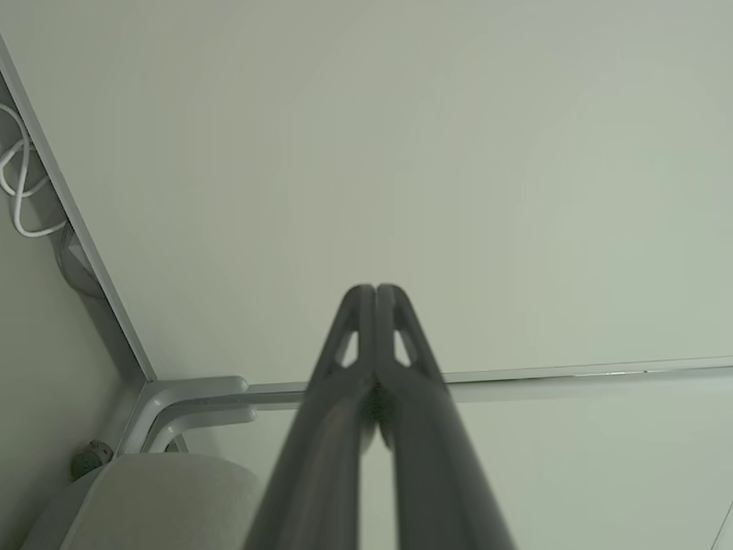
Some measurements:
Tell me how far into the scene the spot at (582, 114) sits, measured from the camera. 63.5 centimetres, roughly.
Depth check: which is nearer the camera, the spot at (715, 466) or the spot at (12, 244)? The spot at (12, 244).
Check which of the spot at (243, 395) and the spot at (703, 182) is farther from the camera. The spot at (243, 395) is further.
Could you check if the spot at (569, 341) is closer to the camera than 200 centimetres? True or false? true
Need depth of the spot at (572, 363) from the camera. That's 88.2 centimetres.
